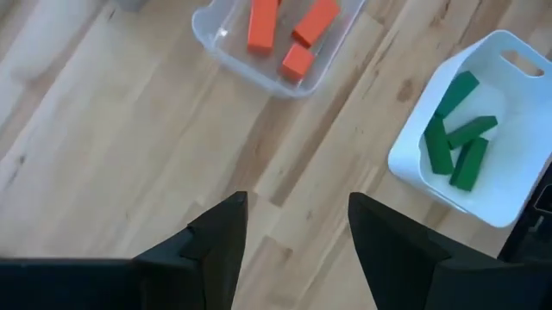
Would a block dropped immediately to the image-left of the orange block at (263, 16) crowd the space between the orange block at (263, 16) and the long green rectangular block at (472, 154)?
no
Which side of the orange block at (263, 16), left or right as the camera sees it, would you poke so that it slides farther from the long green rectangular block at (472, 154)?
right
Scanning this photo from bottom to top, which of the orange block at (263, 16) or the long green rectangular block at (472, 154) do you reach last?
the orange block
